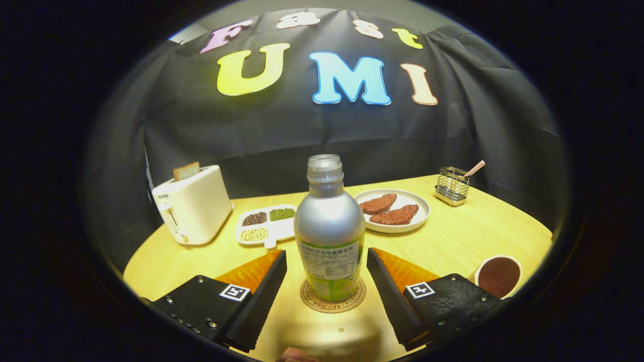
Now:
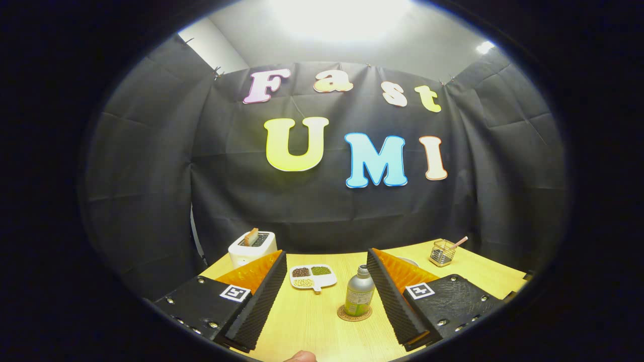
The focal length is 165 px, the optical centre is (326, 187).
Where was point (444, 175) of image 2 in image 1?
[434, 101]
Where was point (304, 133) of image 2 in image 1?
[261, 58]
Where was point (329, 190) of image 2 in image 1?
[293, 110]
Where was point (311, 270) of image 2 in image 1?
[270, 214]
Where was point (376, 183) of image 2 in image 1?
[352, 99]
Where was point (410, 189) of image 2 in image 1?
[395, 113]
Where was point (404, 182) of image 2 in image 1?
[388, 101]
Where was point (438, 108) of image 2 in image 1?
[420, 46]
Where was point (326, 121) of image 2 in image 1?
[287, 45]
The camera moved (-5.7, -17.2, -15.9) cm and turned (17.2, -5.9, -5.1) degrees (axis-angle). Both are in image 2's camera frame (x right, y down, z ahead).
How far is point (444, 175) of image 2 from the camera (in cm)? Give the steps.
Match in image 1: (434, 101)
Lens distortion: too large to triangulate
Estimated depth ≈ 83.7 cm
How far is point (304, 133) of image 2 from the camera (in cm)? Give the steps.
Match in image 1: (261, 58)
Lens distortion: too large to triangulate
Estimated depth ≈ 76.7 cm
